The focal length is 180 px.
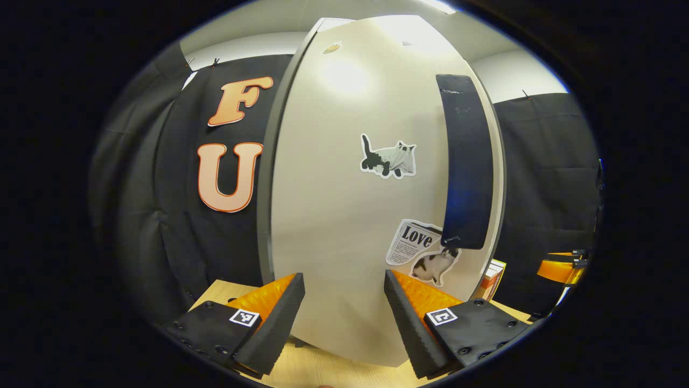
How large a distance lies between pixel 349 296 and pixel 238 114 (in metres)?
0.81

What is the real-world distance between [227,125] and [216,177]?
25.7 centimetres

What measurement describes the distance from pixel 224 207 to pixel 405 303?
73.4 centimetres

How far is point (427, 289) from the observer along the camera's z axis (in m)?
0.10

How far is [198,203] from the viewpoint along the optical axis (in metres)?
0.56

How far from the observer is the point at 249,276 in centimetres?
64.5

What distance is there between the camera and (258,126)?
597 millimetres

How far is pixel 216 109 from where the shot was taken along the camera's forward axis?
533 mm

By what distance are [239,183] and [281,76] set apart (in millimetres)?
606

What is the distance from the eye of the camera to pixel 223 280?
0.63 meters

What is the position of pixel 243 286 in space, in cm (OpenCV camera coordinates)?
(-48.3, 49.8, 61.9)

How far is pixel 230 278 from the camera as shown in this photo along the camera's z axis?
2.066 feet

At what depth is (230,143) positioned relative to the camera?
1.872 feet

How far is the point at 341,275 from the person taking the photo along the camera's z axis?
15.9 centimetres

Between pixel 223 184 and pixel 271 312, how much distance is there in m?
0.69

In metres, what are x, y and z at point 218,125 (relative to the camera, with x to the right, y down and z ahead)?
(-0.546, -0.348, 0.543)

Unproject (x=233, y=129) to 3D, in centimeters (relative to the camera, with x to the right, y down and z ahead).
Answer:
(-46.6, -32.2, 56.7)

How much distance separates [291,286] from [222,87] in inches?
39.26
